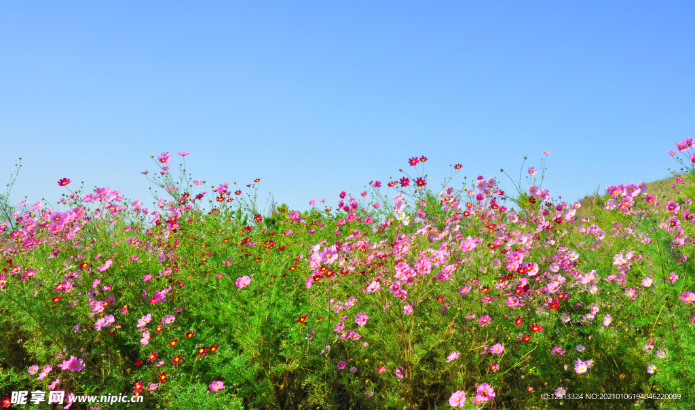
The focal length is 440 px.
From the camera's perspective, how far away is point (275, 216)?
823 cm

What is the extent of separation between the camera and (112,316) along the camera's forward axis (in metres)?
2.91

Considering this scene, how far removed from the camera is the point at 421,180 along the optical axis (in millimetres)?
3473

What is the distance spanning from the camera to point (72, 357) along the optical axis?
2.74 m

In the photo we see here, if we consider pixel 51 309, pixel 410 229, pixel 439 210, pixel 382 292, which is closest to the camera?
pixel 382 292

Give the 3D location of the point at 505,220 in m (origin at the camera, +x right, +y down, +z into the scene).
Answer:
(1.56, 0.15, 4.37)

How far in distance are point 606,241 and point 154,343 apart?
14.9 feet

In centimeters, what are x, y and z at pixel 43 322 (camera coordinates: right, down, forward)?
(-198, 77, 290)

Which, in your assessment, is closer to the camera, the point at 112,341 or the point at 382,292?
the point at 382,292

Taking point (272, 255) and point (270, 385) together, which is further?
point (272, 255)

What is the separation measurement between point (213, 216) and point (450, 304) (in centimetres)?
270

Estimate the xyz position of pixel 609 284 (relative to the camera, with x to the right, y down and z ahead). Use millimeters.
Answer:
(1828, 552, 3105)

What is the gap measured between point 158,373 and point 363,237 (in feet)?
5.84

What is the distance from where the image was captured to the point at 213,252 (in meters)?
3.70

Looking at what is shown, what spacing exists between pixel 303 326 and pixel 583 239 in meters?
3.32

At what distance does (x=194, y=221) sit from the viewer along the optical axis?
4023 mm

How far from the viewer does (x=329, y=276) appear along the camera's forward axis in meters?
2.65

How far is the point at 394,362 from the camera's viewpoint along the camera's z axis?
2.50 metres

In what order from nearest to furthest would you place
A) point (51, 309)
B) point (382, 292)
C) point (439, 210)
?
point (382, 292) < point (51, 309) < point (439, 210)

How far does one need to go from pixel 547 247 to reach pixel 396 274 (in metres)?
1.43

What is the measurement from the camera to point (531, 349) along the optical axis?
8.54 feet

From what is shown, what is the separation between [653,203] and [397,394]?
2652 millimetres

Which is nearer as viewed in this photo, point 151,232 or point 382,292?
point 382,292
